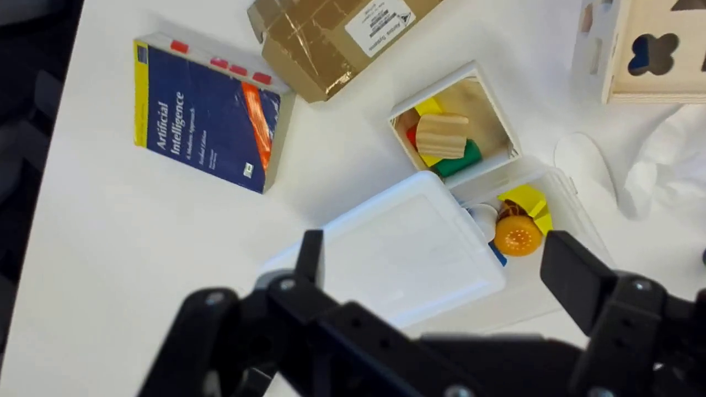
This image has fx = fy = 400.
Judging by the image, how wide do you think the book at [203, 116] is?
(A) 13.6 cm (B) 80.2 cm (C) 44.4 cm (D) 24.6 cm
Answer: D
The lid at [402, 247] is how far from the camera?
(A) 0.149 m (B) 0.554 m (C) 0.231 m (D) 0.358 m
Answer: B
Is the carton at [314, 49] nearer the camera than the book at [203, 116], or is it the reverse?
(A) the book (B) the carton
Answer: B
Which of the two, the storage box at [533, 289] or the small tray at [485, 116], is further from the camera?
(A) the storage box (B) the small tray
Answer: A
